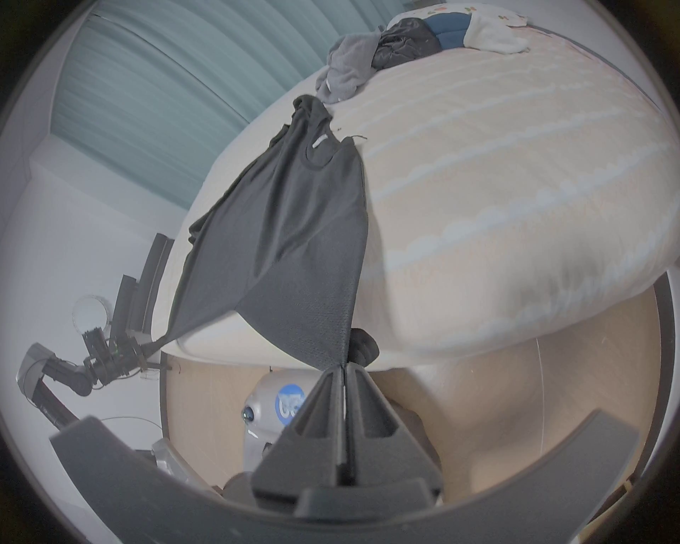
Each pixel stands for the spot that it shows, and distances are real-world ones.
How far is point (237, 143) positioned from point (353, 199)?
114.5 cm

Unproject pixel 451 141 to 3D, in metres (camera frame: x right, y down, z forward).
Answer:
(0.115, -0.134, 0.145)

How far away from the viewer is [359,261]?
0.145m

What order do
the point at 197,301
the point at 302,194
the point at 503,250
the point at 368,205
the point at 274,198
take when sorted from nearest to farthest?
1. the point at 503,250
2. the point at 368,205
3. the point at 302,194
4. the point at 274,198
5. the point at 197,301

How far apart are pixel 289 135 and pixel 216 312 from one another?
1.193ft

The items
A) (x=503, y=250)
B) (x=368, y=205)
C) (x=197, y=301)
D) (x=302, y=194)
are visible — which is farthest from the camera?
(x=197, y=301)

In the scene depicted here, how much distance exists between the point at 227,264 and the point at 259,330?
0.578 ft

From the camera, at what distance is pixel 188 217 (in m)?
0.840

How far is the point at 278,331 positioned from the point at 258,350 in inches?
2.98

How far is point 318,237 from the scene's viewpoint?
0.583 ft

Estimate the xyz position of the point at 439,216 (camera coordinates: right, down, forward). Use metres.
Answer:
(0.080, -0.045, 0.132)

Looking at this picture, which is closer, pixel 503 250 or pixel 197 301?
pixel 503 250

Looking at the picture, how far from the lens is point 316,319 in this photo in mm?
140

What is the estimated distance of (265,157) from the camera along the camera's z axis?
1.236 ft

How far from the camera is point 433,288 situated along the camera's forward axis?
0.121 metres

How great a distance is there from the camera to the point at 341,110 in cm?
29.2

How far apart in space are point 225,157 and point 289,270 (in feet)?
3.918

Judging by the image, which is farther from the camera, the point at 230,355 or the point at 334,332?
the point at 230,355

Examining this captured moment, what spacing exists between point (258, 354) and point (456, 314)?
0.222 m

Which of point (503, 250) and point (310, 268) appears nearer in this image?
point (503, 250)

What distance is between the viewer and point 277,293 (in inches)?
7.08

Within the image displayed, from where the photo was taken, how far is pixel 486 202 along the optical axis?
114 millimetres

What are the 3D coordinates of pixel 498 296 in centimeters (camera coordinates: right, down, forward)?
(10.5, 1.6, 9.7)
